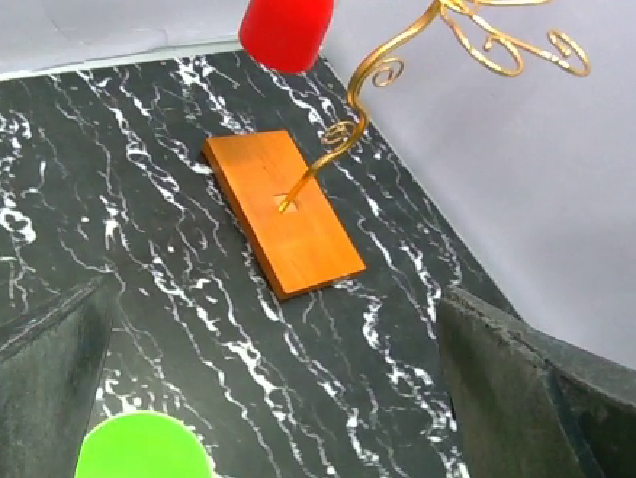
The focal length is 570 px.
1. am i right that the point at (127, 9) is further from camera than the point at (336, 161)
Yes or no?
No.
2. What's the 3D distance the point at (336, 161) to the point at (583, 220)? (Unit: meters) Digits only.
0.323
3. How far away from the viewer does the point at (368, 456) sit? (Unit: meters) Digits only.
0.569
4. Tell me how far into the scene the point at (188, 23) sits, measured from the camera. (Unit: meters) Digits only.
0.762
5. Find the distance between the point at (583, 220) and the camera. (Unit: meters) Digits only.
0.740
